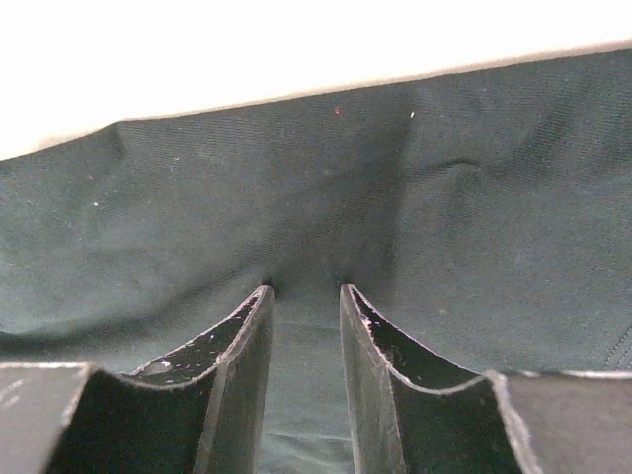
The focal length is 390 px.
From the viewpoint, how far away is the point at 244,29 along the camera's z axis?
111mm

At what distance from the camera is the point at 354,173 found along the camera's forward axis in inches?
5.02

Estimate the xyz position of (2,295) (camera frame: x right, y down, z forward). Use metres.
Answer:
(-0.138, 0.024, 0.169)

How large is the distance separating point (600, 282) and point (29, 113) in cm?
20.9

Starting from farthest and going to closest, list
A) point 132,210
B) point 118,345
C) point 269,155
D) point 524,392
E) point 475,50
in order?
1. point 118,345
2. point 132,210
3. point 269,155
4. point 475,50
5. point 524,392

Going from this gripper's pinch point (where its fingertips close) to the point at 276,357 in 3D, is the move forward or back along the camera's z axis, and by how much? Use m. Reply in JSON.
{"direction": "forward", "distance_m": 0.026}

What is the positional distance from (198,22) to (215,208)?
0.061 metres

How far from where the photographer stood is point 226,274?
15.7cm

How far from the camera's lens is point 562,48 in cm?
10.1

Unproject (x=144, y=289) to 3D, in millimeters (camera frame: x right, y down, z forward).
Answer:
(-73, 21, 165)

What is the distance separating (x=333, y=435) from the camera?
195 millimetres

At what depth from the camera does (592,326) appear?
0.461 ft

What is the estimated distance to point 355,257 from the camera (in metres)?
0.143

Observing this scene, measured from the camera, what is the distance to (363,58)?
0.362 ft

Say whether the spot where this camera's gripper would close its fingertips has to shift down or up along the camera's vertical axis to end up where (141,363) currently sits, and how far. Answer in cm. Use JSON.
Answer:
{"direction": "down", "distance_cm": 3.8}

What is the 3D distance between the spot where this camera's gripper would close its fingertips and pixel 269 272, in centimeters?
1.7

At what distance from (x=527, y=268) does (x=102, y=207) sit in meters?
0.160

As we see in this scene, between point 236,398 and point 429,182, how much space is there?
8.7 centimetres

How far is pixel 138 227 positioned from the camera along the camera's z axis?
153mm

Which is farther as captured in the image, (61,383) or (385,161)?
(385,161)

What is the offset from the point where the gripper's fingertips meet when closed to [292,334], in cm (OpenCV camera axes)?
(-0.6, 2.0, 1.8)

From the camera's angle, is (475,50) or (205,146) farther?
(205,146)

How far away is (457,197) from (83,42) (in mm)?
129

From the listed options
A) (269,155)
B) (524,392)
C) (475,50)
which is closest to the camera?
(524,392)

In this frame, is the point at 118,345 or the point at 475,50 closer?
the point at 475,50

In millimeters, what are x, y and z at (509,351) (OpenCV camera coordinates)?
(77, 44, 152)
